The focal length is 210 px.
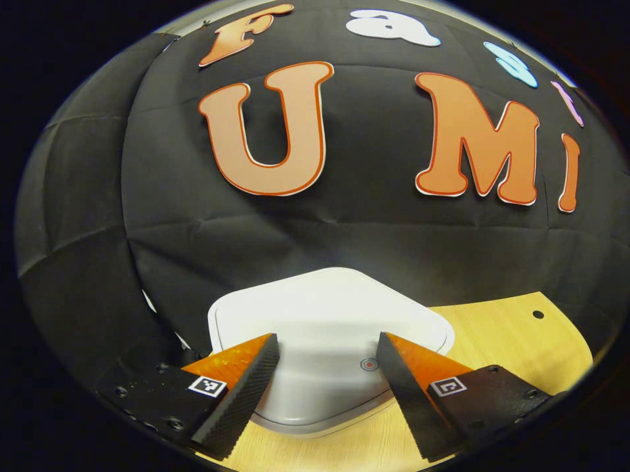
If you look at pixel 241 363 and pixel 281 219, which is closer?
pixel 241 363

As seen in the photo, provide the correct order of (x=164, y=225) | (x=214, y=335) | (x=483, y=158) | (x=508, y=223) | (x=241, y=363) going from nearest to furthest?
(x=241, y=363) → (x=214, y=335) → (x=483, y=158) → (x=508, y=223) → (x=164, y=225)

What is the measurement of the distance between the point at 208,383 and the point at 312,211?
41.3 cm

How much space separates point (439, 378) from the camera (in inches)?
2.53

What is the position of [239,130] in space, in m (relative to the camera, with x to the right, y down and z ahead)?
(-0.165, -0.258, 0.380)

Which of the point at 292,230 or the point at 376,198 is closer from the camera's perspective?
the point at 376,198

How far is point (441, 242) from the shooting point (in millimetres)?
435

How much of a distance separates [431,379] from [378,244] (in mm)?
412

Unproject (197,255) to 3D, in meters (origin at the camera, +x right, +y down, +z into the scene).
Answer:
(-0.334, 0.059, 0.531)

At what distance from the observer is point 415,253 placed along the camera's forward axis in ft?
1.511

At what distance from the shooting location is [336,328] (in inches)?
7.47

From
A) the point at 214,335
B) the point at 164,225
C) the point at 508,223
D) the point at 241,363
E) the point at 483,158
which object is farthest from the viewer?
the point at 164,225

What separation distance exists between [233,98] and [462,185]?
544 millimetres

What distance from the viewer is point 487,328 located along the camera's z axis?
0.404m

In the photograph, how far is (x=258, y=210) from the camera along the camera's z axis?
18.70 inches

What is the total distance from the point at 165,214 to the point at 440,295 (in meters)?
0.818

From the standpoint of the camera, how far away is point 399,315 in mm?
203

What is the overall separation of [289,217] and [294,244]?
0.079 meters

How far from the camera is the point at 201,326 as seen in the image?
2.052ft

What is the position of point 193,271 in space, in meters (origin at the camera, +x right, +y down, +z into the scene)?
(-0.368, 0.117, 0.555)

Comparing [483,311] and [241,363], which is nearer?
[241,363]

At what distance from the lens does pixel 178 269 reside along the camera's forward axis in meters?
0.541

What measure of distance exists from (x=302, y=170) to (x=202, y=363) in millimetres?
383
